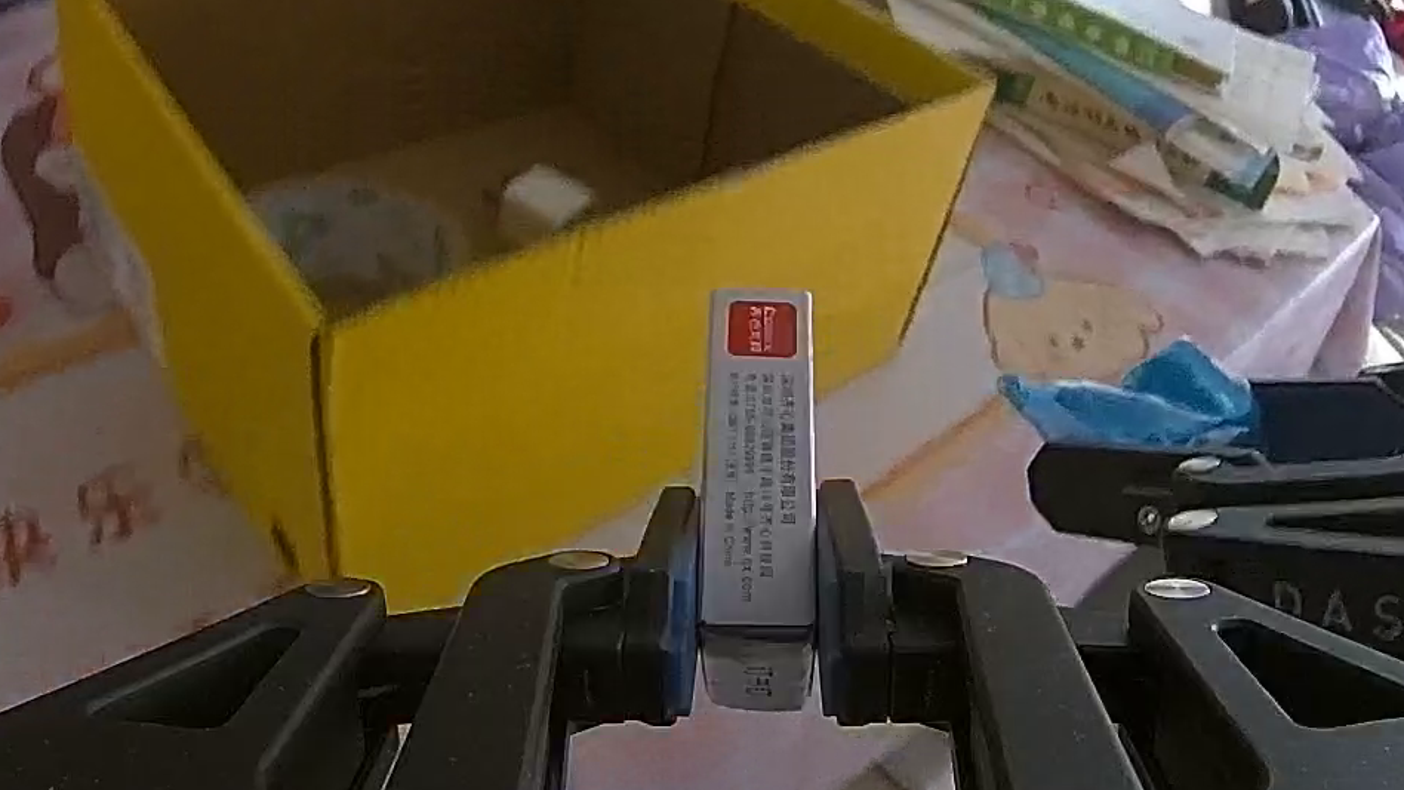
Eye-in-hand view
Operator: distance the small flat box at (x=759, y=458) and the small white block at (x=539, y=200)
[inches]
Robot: 11.3 in
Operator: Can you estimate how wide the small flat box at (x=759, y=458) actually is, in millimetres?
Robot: 14 mm
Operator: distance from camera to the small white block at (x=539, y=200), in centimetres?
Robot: 40.9 cm
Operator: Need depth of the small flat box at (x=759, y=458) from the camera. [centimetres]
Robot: 13.7 cm
